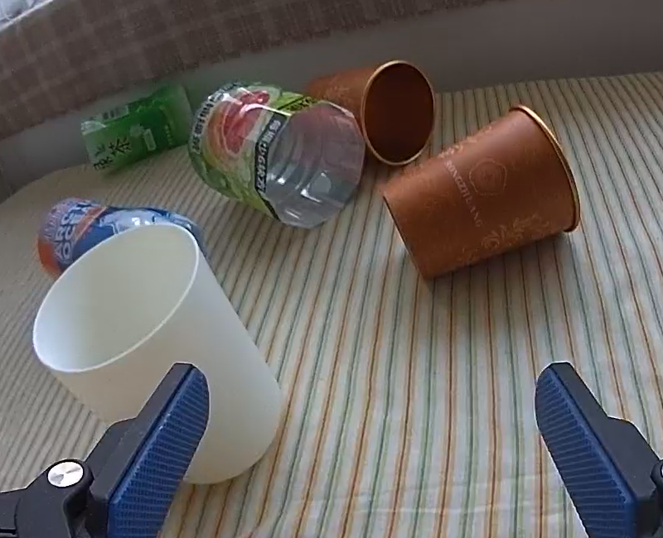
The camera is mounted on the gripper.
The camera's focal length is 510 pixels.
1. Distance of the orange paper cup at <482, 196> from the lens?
22.2 cm.
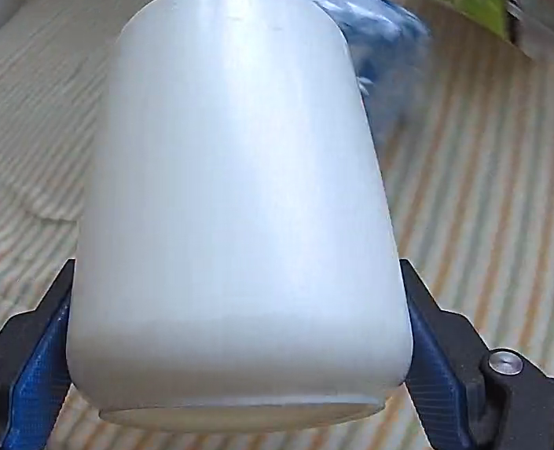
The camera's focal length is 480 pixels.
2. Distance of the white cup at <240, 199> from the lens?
8.5 cm.
